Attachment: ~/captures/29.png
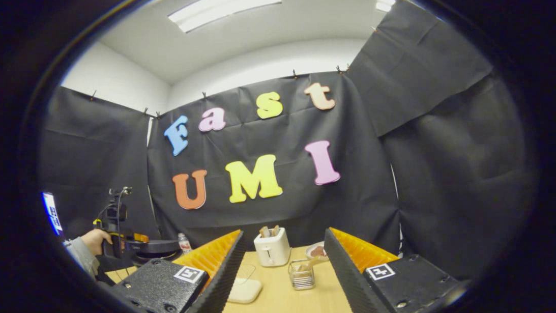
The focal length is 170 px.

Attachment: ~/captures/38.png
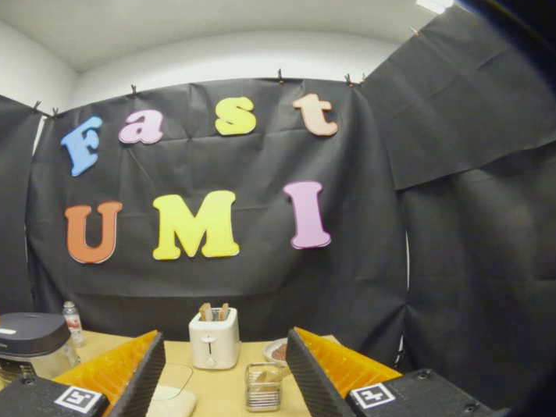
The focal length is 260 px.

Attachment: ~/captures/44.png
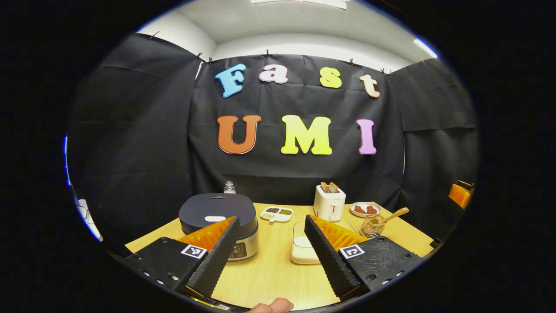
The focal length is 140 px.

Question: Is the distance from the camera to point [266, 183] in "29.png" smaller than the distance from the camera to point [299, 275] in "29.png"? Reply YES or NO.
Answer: NO

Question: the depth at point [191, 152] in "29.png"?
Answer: Somewhere near 1.21 m.

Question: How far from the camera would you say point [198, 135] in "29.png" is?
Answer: Point [198, 135] in "29.png" sits about 1.26 m away.

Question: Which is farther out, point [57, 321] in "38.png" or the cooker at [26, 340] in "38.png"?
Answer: Point [57, 321] in "38.png", it's more distant.

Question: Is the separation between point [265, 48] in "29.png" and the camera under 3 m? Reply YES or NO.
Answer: YES

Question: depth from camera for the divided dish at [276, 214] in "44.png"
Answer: Roughly 0.64 m.

